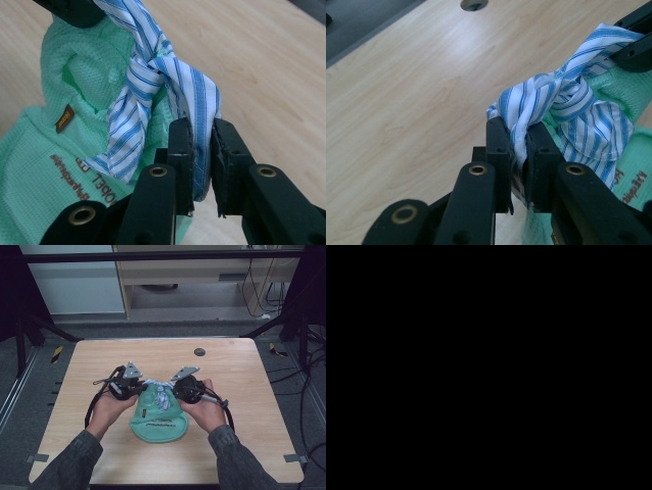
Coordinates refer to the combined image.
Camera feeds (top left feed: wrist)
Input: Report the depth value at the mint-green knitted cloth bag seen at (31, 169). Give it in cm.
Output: roughly 20.0 cm
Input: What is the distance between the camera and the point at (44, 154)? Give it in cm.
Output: roughly 20.5 cm
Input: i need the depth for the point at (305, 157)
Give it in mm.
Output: roughly 227 mm
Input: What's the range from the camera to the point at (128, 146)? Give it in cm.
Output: roughly 9.9 cm
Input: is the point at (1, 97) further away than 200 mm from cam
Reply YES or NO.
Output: YES
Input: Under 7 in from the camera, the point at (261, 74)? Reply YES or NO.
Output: NO
